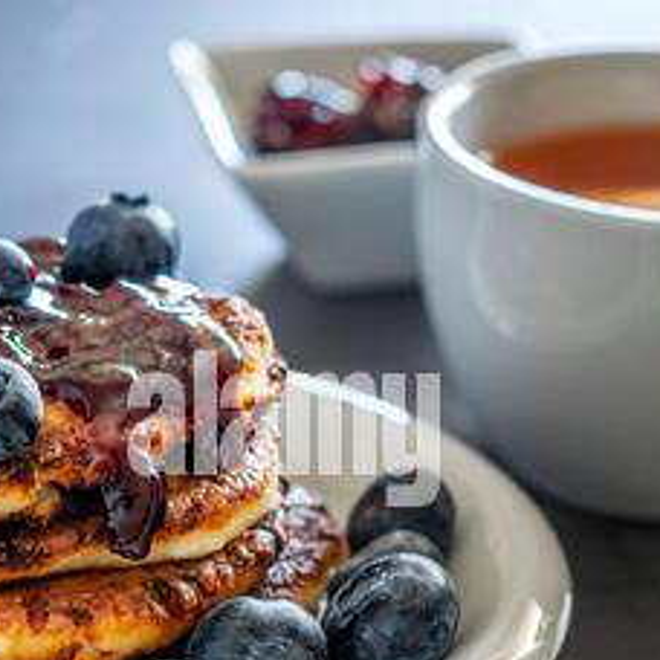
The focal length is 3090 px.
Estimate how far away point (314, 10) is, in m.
0.765
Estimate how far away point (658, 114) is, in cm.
55.9
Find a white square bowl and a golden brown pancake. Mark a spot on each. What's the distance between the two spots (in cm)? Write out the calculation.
White square bowl: pixel (325, 180), depth ≈ 58.1 cm
Golden brown pancake: pixel (102, 600), depth ≈ 43.4 cm
Offset in the image plane ≈ 8.0 cm
Depth offset = 58.1 - 43.4 = 14.7 cm
Distance = √(offset in the image plane² + depth offset²) = √(8.0² + 14.7²) = 16.7 cm
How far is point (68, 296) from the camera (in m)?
0.460
